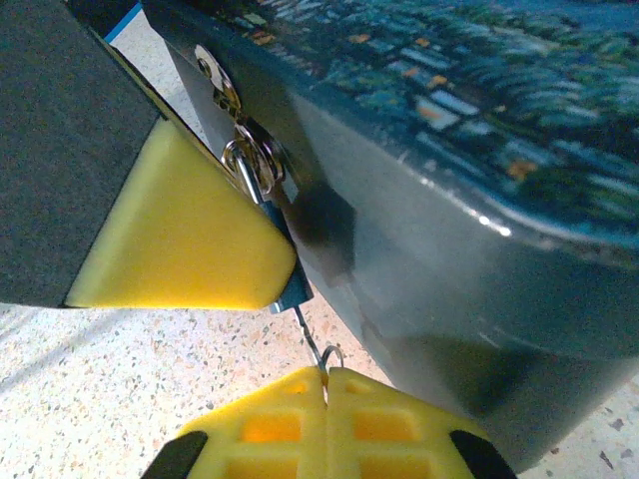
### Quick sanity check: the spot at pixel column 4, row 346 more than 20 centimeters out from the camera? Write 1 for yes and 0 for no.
1

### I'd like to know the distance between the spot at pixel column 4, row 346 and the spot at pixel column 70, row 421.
approximately 11.8 centimeters

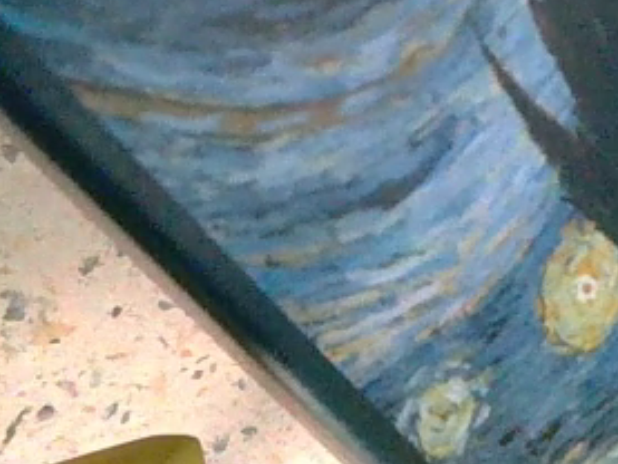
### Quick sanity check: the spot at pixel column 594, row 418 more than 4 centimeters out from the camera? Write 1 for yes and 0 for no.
1

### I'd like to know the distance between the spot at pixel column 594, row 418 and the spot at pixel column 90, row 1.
approximately 5.2 centimeters

